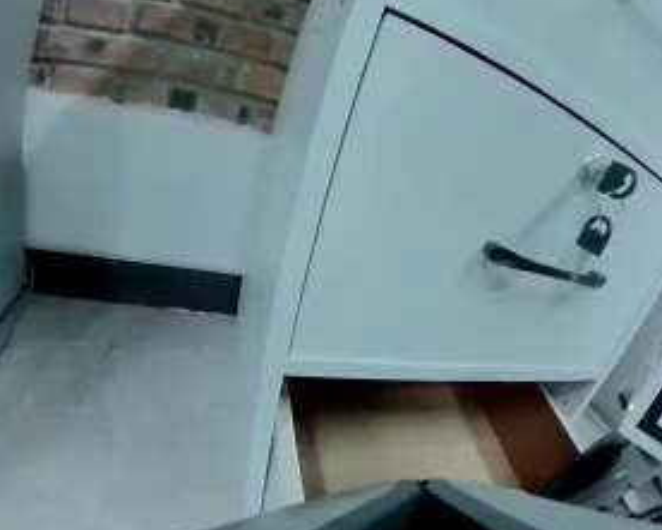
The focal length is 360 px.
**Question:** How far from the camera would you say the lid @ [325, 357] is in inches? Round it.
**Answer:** Can't see any lid

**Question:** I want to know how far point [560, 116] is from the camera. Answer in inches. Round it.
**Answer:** 6

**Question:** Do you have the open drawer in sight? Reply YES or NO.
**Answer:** YES

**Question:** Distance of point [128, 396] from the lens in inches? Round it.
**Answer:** 19

